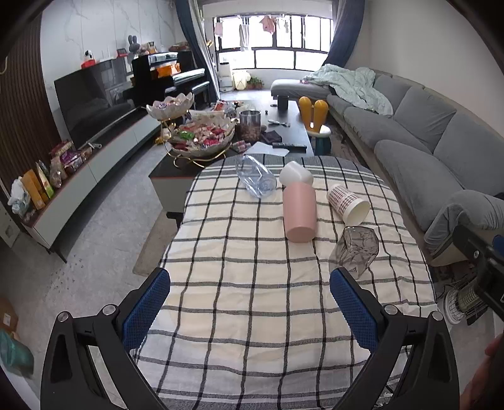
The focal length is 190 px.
<question>To get the pink cup seen at (300,202) over to the cloth seen at (223,341), would it have to go right or left in the image?</question>
<answer>left</answer>
<question>From the viewpoint of the camera, is the cloth seen at (223,341) to the right or left of the patterned paper cup seen at (352,208)?</question>
<answer>left</answer>
<question>Does the pink cup seen at (300,202) measure less than 0.09 m in width?</question>
<answer>yep</answer>
<question>With respect to the camera, is the white cup seen at (293,172) moved farther or closer when it's brought to the cloth seen at (223,341)?</question>
<answer>closer</answer>
